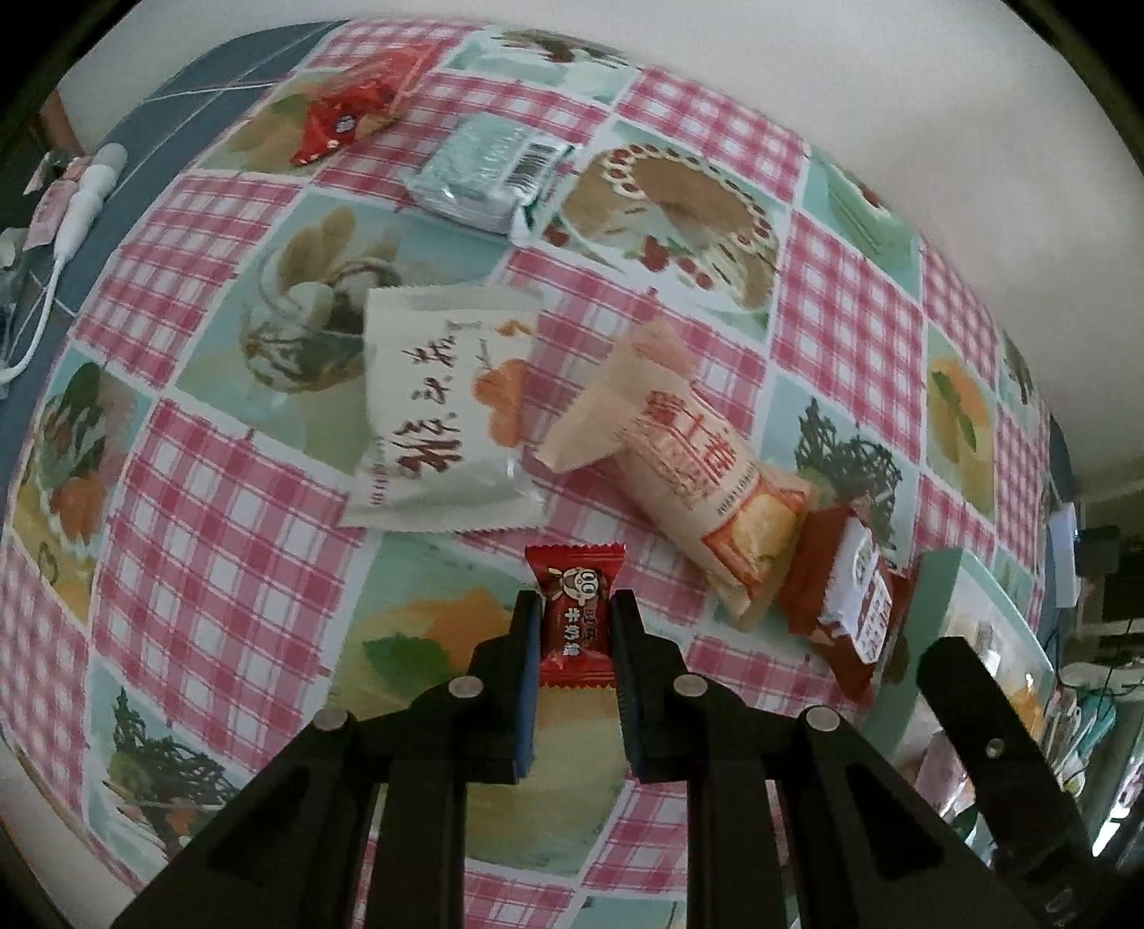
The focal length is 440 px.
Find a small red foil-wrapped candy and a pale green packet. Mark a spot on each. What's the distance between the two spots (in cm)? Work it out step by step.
Small red foil-wrapped candy: at (575, 614), depth ≈ 11.1 cm
Pale green packet: at (486, 171), depth ≈ 14.1 cm
Gap in the image plane ≈ 16.5 cm
Depth gap = 14.1 - 11.1 = 3.0 cm
Straight-line distance = √(gap in the image plane² + depth gap²) = √(16.5² + 3.0²) = 16.8 cm
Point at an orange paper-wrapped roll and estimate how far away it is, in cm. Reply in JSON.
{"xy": [704, 479], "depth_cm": 12.0}
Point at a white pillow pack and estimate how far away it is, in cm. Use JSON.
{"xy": [443, 407], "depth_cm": 12.9}
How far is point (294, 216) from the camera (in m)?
0.147
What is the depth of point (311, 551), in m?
0.129
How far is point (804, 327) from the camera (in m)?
0.187
